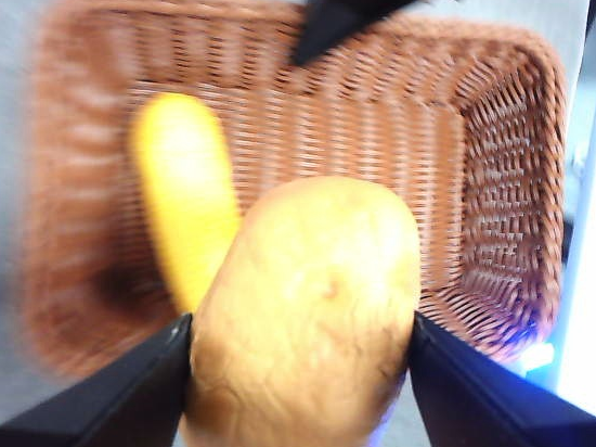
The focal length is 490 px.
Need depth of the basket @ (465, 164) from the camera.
36.8 centimeters from the camera.
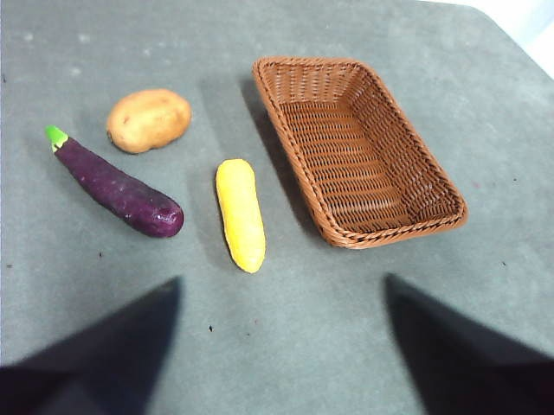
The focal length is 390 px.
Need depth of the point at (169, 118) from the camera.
42.9 centimeters from the camera.
